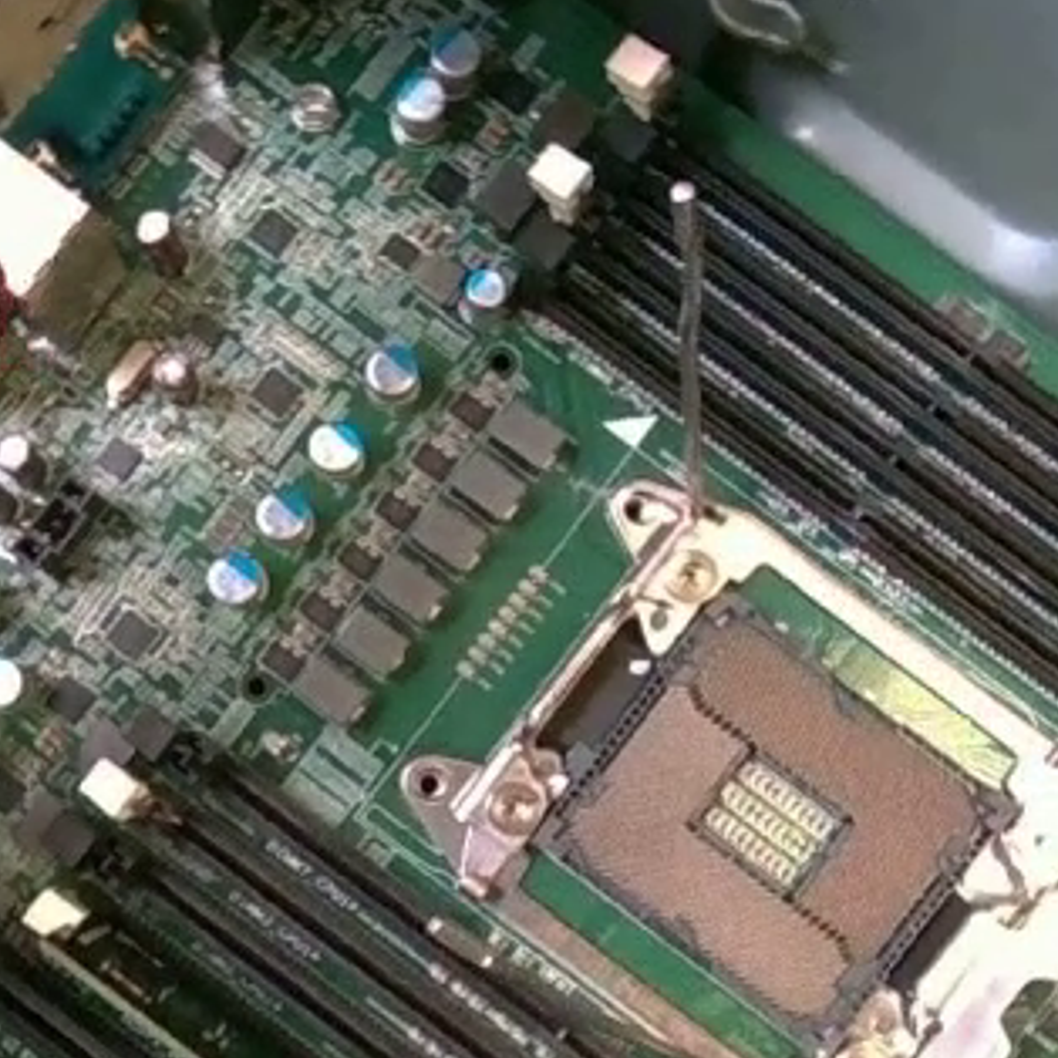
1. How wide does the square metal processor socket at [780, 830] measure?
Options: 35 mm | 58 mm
58 mm
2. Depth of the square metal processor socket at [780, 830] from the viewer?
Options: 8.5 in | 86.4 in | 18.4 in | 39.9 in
8.5 in
